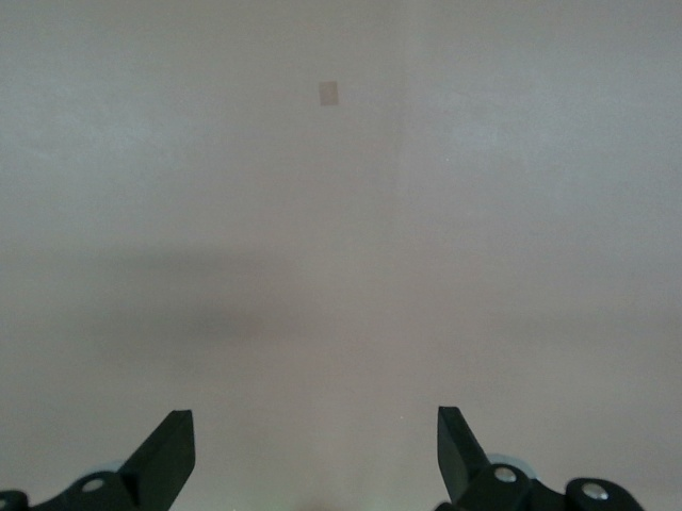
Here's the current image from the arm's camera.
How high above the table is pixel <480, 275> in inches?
0.0
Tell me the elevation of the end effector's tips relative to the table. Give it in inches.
16.2
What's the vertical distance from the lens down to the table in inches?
22.1
